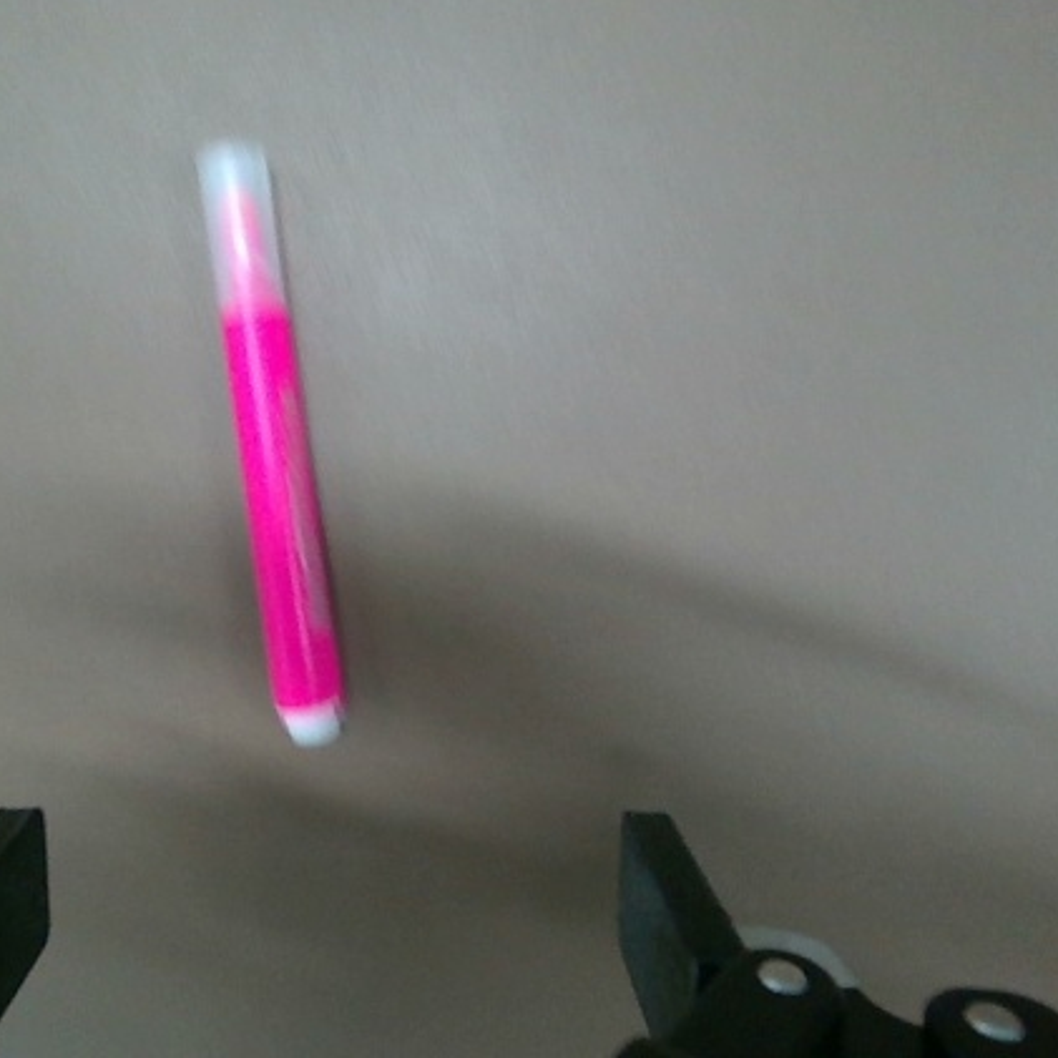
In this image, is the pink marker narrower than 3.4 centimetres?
yes
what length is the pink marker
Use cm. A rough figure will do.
13 centimetres
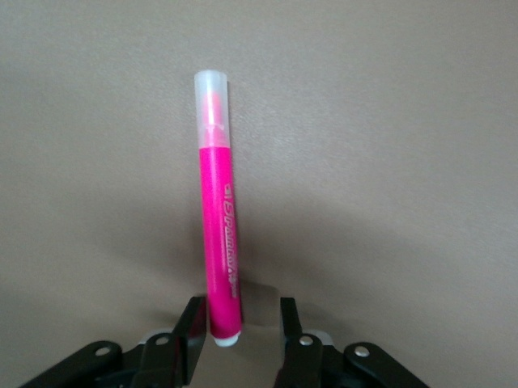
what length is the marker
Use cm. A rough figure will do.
13 centimetres
